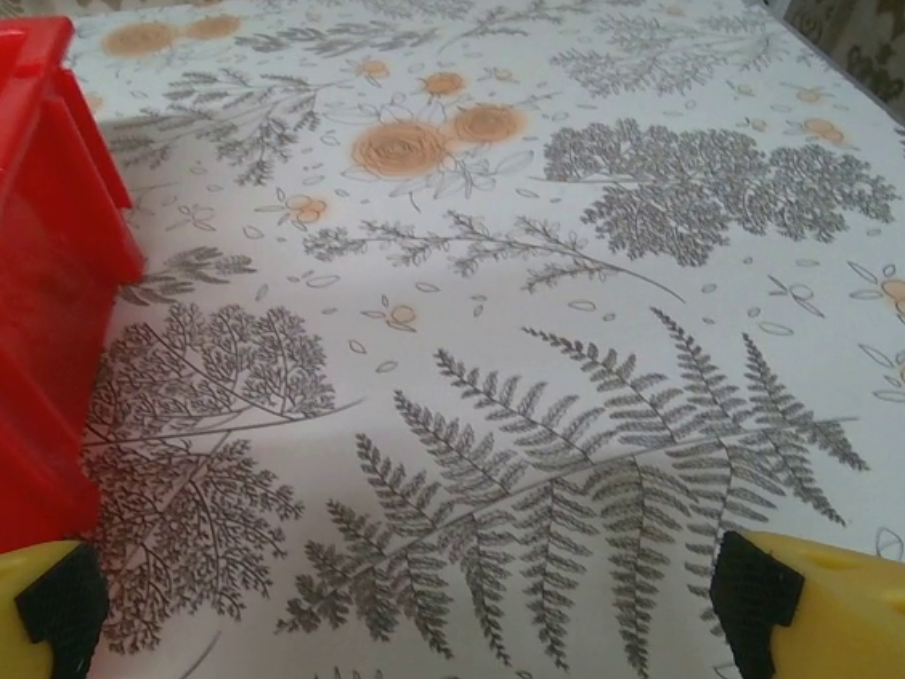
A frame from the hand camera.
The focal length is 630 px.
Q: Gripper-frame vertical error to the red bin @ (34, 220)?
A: 30 millimeters up
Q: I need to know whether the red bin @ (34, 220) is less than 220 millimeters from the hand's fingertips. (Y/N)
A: Y
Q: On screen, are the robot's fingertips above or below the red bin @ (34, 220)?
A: below
